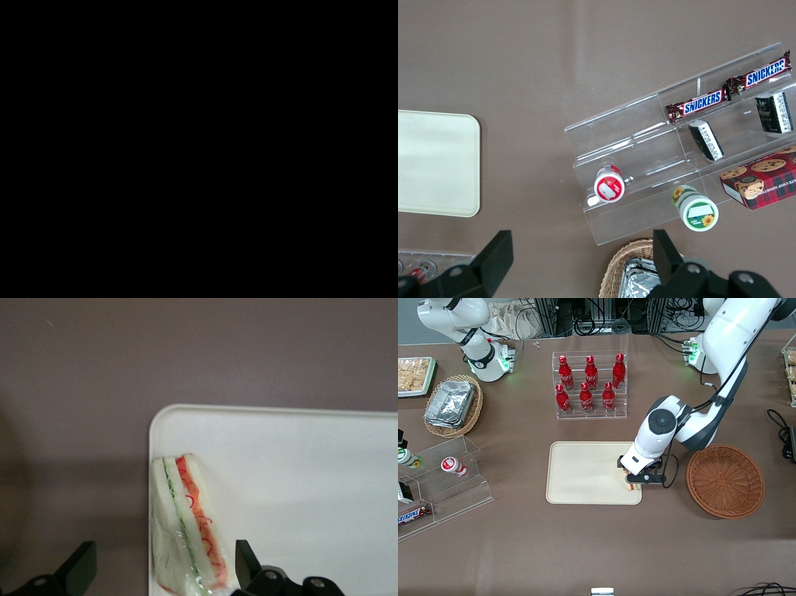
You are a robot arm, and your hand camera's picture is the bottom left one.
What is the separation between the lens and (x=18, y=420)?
0.26 metres

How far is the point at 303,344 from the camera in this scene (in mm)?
292

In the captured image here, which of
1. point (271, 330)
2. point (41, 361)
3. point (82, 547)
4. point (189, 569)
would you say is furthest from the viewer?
point (271, 330)

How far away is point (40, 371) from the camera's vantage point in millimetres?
261

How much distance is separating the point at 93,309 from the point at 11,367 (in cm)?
10.7

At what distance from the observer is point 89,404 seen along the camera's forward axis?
0.885 feet

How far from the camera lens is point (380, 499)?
1.038 feet

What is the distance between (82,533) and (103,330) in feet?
0.76

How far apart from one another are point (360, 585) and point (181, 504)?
0.28 meters

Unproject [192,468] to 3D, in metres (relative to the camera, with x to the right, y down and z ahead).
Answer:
(-0.009, 0.021, 0.274)

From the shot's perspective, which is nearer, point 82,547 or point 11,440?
point 82,547

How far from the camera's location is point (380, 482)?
31.5 centimetres

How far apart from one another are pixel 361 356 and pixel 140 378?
27.4 cm

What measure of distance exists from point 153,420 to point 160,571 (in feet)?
0.56

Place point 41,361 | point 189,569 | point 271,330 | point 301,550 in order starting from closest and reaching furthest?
point 189,569
point 41,361
point 271,330
point 301,550

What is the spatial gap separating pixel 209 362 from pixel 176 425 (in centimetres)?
8.4

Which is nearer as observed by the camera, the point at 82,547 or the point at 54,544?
the point at 82,547

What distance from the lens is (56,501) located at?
0.895ft

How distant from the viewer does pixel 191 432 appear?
0.926 ft

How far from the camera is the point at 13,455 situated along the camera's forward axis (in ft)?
0.87

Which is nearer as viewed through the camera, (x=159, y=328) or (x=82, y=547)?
(x=82, y=547)

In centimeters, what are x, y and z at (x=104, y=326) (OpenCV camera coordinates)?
(-10.7, -13.8, 26.6)

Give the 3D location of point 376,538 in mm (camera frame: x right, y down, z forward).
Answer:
(234, 118, 320)
